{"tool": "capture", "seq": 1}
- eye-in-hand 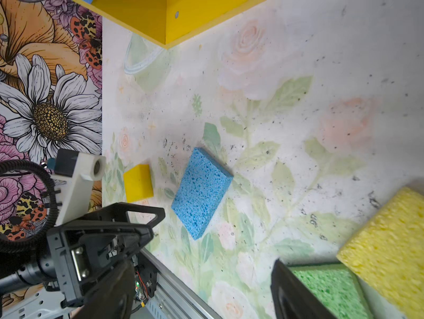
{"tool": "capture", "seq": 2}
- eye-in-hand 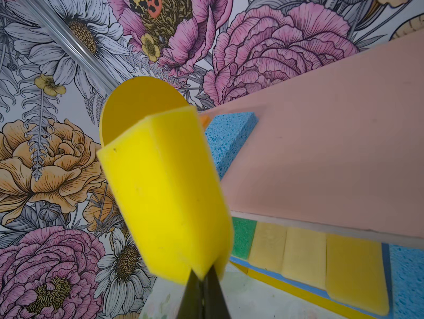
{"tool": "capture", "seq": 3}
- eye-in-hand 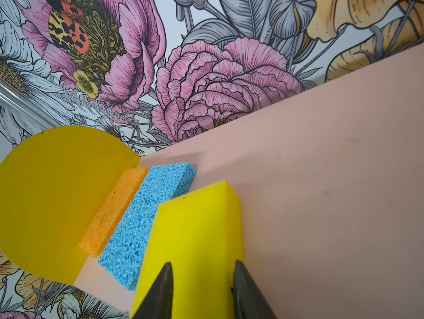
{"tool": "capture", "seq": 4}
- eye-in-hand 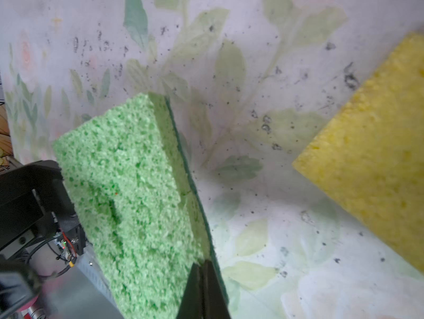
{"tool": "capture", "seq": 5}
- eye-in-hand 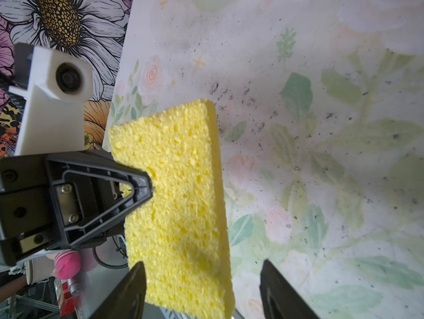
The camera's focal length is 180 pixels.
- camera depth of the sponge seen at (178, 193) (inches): 4.3
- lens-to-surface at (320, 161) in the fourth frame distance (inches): 4.3
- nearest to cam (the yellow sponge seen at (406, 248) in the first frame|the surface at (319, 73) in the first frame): yellow sponge seen at (406, 248) in the first frame
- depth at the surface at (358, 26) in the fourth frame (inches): 4.2
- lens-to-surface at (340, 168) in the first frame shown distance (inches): 6.9
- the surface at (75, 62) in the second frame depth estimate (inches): 22.4
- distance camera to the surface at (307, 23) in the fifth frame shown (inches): 8.2
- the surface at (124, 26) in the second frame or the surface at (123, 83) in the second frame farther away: surface at (124, 26) in the second frame
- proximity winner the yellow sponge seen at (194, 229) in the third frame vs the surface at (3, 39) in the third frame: yellow sponge seen at (194, 229) in the third frame
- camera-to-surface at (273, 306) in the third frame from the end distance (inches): 3.7
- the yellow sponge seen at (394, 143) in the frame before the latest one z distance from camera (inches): 3.7
